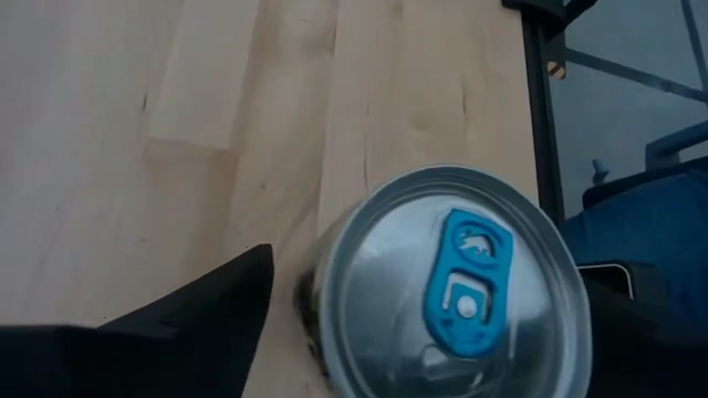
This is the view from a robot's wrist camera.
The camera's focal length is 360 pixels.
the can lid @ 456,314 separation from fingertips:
4.7 centimetres
